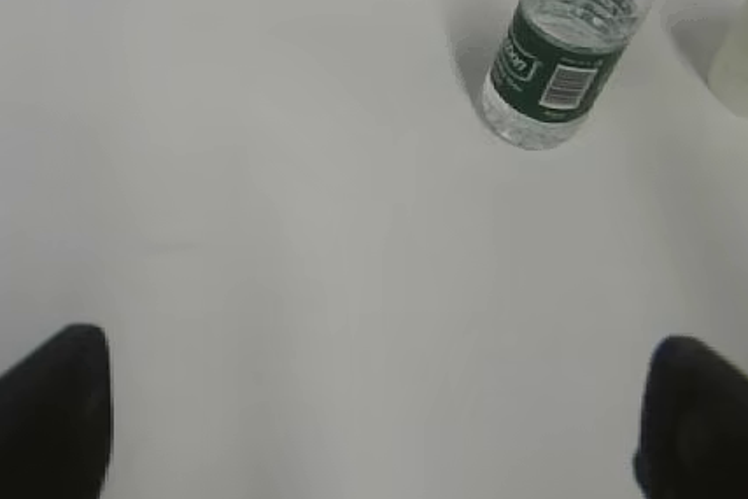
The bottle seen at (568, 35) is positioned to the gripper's right.
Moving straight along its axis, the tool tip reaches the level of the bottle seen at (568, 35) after 0.289 m.
